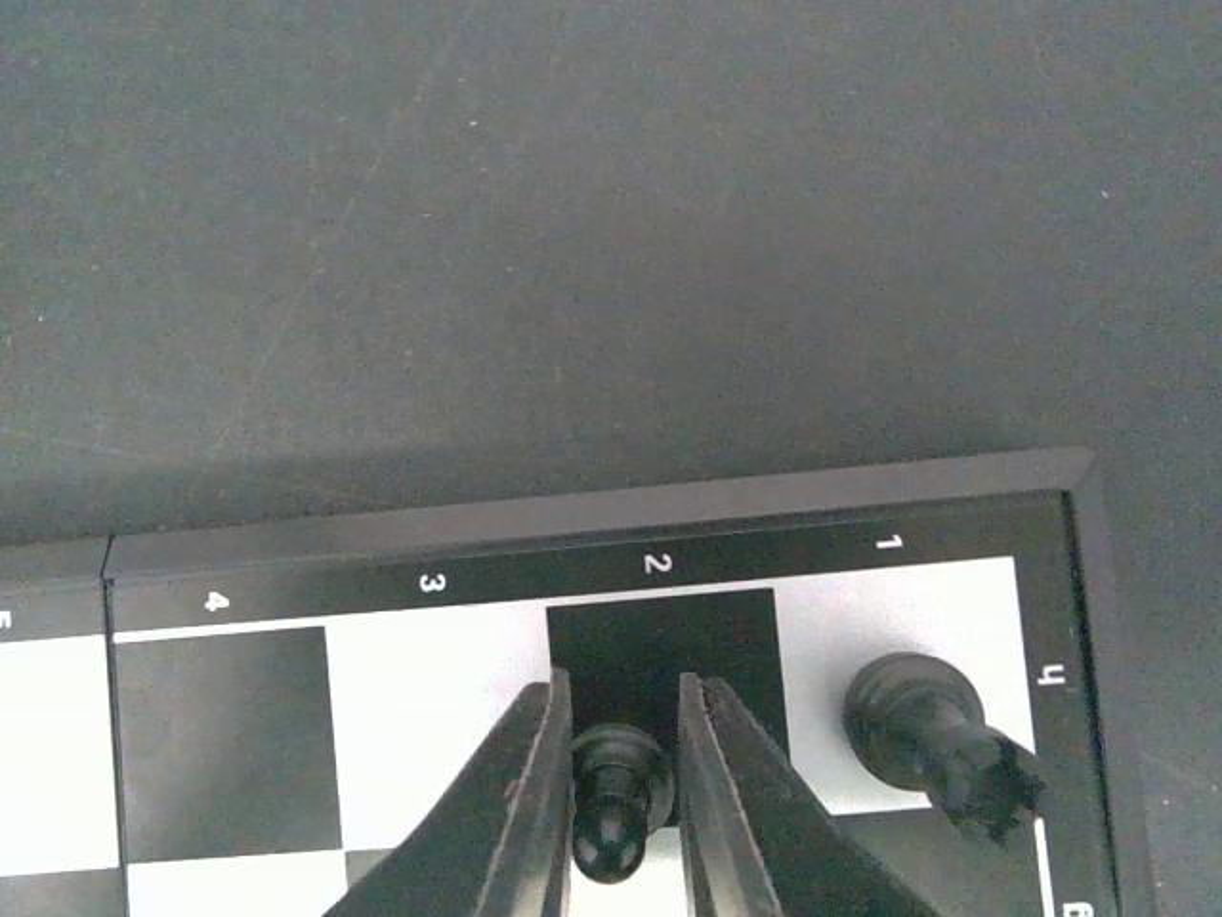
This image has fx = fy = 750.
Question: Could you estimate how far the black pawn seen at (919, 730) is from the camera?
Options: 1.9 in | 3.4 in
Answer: 3.4 in

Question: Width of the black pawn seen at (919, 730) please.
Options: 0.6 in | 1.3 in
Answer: 0.6 in

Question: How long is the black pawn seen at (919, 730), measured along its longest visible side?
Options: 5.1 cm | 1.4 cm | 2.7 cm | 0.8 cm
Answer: 2.7 cm

